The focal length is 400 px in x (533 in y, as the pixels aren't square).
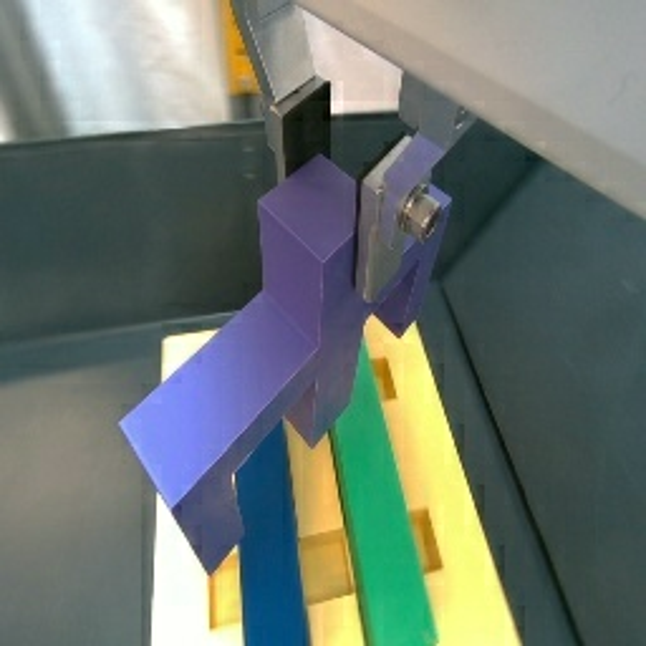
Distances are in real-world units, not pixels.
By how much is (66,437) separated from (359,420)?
0.27m

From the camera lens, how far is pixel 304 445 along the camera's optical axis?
0.31 m

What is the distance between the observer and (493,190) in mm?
417

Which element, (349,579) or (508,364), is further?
(508,364)

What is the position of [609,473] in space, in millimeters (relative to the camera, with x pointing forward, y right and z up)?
(303, 228, -88)

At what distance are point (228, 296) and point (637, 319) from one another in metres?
0.37

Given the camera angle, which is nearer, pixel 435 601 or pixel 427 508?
pixel 435 601

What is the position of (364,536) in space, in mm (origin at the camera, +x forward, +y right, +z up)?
(252, 31, -103)

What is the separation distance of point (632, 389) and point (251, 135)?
0.35 metres

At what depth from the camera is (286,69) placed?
12.9cm

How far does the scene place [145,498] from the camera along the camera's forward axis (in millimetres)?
335

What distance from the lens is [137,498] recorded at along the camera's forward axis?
0.34 meters

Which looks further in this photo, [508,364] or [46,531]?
[508,364]

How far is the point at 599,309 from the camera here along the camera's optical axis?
33.5 centimetres

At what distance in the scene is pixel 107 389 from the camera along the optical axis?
15.12 inches

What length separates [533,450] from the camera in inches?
13.62

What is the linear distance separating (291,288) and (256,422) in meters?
0.04

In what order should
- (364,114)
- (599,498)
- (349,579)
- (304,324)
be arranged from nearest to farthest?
(304,324)
(349,579)
(599,498)
(364,114)

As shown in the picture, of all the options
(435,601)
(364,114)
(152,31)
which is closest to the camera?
(435,601)

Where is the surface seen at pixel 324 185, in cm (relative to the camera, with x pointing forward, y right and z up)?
(14.1, 0.3, 3.7)

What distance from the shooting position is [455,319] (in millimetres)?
447

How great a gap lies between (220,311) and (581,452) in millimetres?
354

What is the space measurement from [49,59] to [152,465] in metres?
0.40
